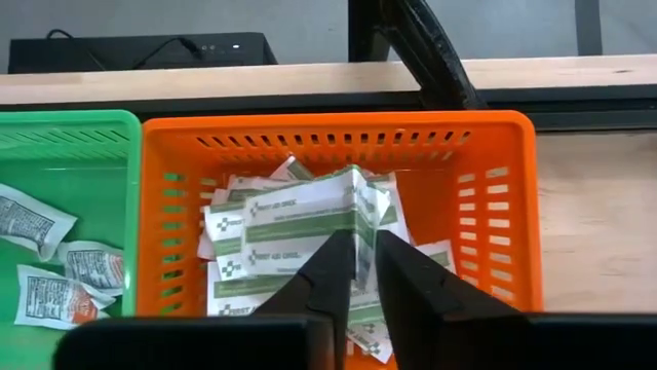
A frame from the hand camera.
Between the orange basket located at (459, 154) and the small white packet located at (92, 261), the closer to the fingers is the orange basket.
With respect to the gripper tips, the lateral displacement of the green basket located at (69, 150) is six inches to the left.
